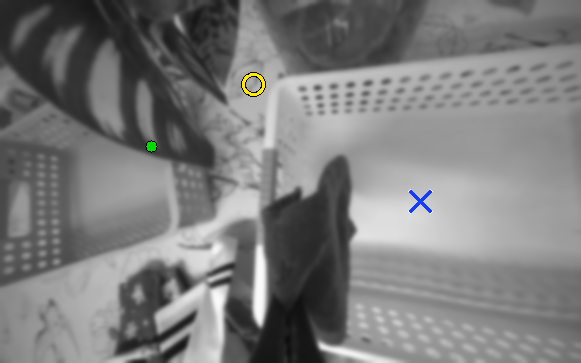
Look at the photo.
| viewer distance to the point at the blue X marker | 21.9 cm |
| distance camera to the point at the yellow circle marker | 29.5 cm |
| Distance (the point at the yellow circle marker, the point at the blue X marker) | 25.4 cm |
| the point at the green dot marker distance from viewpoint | 6.3 cm |
